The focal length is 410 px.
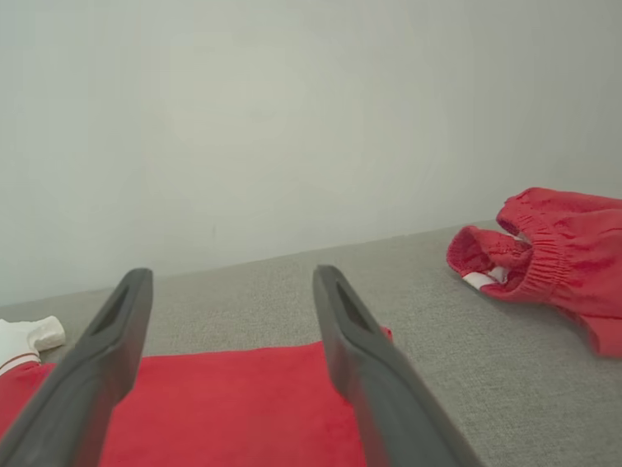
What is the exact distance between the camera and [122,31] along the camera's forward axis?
1.687 ft

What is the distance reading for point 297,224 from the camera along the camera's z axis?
62.7 cm

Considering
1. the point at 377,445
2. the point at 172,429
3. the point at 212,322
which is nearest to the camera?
the point at 377,445

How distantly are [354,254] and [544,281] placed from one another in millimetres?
192

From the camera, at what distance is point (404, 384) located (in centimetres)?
7.4

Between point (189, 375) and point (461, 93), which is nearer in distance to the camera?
point (189, 375)

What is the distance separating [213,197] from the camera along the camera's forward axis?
60.2 centimetres

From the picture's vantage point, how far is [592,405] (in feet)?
0.741

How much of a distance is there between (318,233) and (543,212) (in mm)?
349

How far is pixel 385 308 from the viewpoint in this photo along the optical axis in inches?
12.76

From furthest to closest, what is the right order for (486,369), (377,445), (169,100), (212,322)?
1. (169,100)
2. (212,322)
3. (486,369)
4. (377,445)

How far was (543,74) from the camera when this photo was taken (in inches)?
22.83

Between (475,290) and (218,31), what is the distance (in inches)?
17.08

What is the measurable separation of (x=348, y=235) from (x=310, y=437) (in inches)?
17.26

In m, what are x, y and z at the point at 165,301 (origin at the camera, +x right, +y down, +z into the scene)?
(-0.147, 0.068, 0.390)

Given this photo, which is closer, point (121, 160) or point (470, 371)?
point (470, 371)

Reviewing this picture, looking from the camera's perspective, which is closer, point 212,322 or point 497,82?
point 212,322

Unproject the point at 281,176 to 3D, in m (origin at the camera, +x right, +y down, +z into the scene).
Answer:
(-0.044, -0.083, 0.599)

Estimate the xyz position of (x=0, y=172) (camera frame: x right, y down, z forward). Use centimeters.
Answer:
(-46.8, -9.5, 55.7)

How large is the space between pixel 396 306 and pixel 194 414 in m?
0.174

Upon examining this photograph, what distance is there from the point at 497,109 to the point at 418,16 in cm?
15.9

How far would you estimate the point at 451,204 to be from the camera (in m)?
0.632

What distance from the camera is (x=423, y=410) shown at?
68 millimetres
